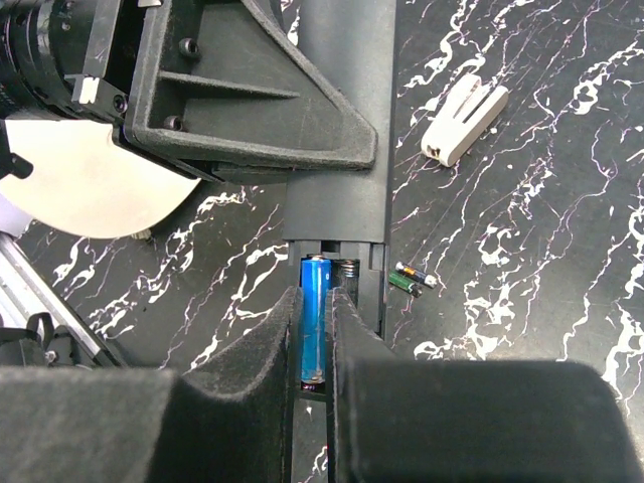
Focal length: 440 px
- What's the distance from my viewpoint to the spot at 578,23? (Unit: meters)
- It's about 0.484 meters away.
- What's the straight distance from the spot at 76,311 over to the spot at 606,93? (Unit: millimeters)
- Roughly 659 millimeters in a straight line.
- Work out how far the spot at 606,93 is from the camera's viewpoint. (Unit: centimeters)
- Estimated at 44.1 centimeters.
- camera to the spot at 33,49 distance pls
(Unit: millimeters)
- About 181 millimeters from the camera.
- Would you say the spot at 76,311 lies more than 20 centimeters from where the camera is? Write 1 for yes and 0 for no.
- 1
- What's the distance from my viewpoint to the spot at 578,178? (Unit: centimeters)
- Depth: 41.6 centimeters.
